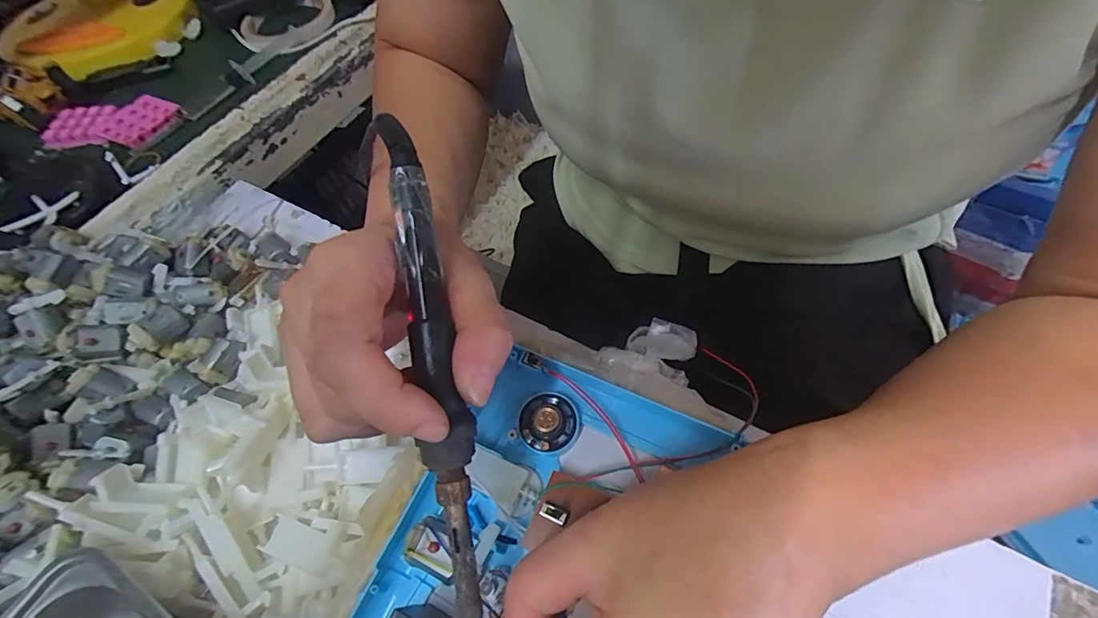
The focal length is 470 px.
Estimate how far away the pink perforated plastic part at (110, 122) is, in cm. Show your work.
Endpoints: (40, 138), (179, 114)
True span ≈ 13.0 cm
Span in pixels = √((179 − 40)² + (138 − 114)²) = 141 px
Distance = focal length × true span ÷ span in pixels = 470 × 13.0 ÷ 141 = 43.3 cm
